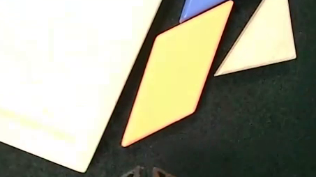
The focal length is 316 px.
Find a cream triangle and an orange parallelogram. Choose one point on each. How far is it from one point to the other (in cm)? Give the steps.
Cream triangle: pixel (263, 38), depth ≈ 13.9 cm
Orange parallelogram: pixel (176, 71), depth ≈ 13.8 cm
Difference in the image plane ≈ 4.1 cm
Depth difference = 13.9 - 13.8 = 0.1 cm
Distance = √(difference in the image plane² + depth difference²) = √(4.1² + 0.1²) = 4.1 cm
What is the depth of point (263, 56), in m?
0.141
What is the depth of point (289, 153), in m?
0.156
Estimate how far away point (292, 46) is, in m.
0.143
